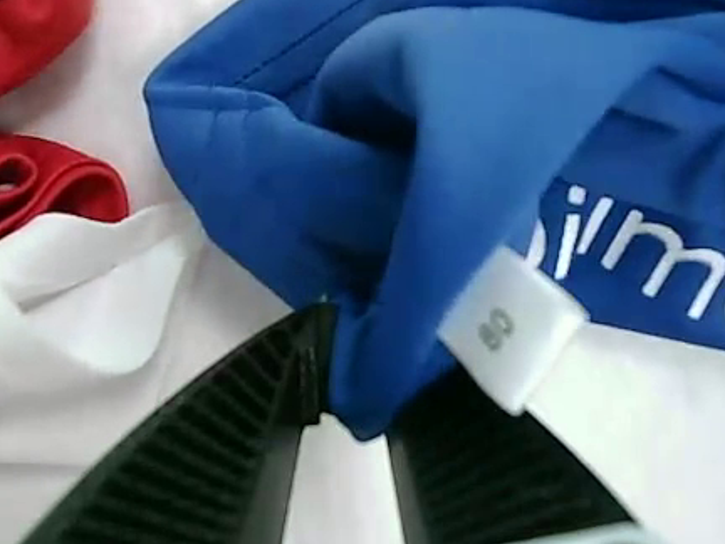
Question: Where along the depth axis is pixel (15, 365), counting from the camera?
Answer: About 14.5cm from the camera.

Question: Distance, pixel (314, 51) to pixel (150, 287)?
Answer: About 6.0cm.

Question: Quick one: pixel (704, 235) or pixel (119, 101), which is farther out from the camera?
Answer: Pixel (119, 101) is the more distant one.

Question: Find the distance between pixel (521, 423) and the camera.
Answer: That's 10.2cm.

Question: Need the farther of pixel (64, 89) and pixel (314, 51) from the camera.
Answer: Pixel (64, 89) is the more distant one.

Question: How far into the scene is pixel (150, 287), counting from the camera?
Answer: Maybe 16.0cm.

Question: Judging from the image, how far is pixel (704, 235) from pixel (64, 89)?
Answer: Around 14.3cm, point to point.

